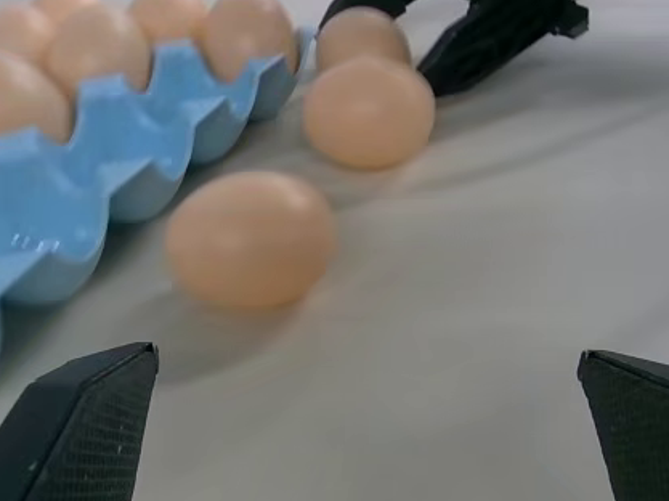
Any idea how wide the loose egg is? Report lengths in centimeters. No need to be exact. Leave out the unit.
5

